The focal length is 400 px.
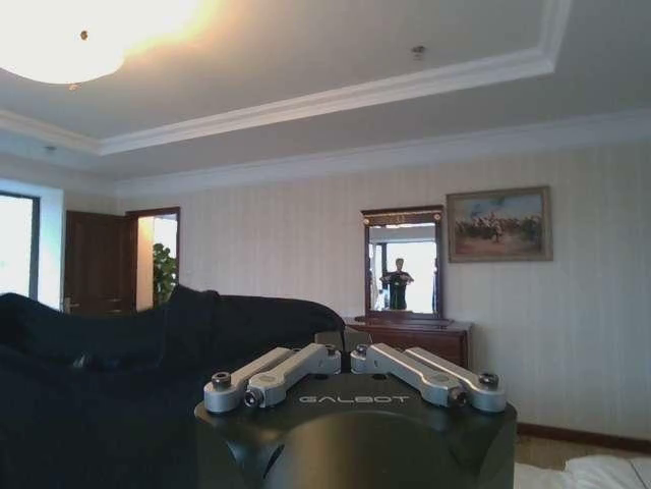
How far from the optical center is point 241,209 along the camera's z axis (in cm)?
443.6

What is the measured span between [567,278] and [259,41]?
2820mm

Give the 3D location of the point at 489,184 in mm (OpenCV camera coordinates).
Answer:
(1440, -530, 3378)

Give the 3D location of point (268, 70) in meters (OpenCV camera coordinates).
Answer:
(-0.339, -1.142, 2.570)

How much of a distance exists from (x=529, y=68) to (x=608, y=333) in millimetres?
2043

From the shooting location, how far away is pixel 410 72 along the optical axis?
261.0 centimetres

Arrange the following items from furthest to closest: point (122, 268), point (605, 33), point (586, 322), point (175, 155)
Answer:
1. point (122, 268)
2. point (175, 155)
3. point (586, 322)
4. point (605, 33)

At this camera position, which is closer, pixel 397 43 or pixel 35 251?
pixel 397 43

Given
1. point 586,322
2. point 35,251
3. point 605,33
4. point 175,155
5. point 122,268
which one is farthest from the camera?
point 122,268

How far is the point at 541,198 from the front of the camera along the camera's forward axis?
10.510 feet

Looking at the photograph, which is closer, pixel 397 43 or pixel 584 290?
pixel 397 43

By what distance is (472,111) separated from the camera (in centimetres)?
294.6

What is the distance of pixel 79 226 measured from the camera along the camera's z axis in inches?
182.14

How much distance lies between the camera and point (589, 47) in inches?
82.67

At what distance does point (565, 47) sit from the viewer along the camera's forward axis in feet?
6.876

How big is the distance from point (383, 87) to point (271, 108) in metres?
0.904

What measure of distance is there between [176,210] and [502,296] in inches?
145.84

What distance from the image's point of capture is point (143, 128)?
3.605 m

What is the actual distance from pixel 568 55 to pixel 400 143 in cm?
162.9

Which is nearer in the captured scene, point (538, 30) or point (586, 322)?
point (538, 30)

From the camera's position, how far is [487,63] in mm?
2460

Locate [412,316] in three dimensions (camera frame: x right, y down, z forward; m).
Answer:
(0.814, 0.611, 3.526)

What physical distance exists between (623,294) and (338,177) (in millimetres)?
2546
